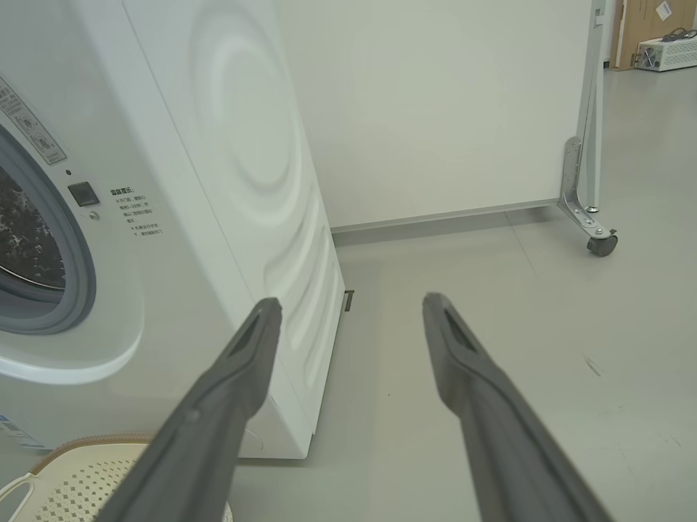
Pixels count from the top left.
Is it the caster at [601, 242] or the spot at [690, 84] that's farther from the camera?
the spot at [690, 84]
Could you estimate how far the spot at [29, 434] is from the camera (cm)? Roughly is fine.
60 centimeters from the camera.
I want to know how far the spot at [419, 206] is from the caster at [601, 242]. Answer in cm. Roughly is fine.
Best guess: 42 centimeters.
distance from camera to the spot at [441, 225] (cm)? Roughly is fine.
I'd estimate 108 centimeters.
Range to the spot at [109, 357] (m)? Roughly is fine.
Maybe 0.46 meters.
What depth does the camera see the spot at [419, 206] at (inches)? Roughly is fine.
The spot at [419, 206] sits about 36 inches away.
